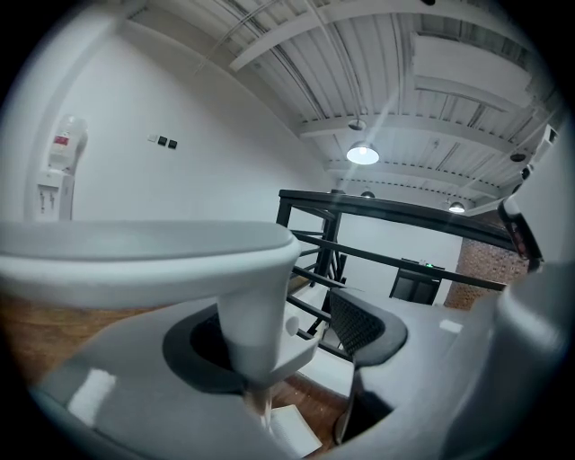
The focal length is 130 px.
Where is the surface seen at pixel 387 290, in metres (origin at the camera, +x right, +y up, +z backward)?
(3.989, -2.614, -4.429)

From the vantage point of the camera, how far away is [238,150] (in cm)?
177.9

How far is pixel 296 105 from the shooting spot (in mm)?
2137

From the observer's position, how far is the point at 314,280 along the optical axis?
2.103ft

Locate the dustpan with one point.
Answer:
[292, 432]

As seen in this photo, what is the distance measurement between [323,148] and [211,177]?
327.3cm

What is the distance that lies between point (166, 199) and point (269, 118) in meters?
2.067

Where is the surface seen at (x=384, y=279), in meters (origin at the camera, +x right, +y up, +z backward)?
(3.821, -2.168, -4.550)

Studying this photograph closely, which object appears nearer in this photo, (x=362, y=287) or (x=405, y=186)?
(x=405, y=186)

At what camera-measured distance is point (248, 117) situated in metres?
1.714

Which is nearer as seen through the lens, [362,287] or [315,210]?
[315,210]

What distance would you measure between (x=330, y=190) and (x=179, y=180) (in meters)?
4.777

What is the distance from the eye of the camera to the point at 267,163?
2.269m

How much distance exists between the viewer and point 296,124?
8.420 ft

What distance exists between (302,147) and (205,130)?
2.239 meters

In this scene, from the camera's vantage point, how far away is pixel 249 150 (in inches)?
75.66

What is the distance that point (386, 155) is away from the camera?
2.927 meters

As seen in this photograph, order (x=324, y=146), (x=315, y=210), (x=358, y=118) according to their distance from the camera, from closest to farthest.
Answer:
1. (x=315, y=210)
2. (x=358, y=118)
3. (x=324, y=146)
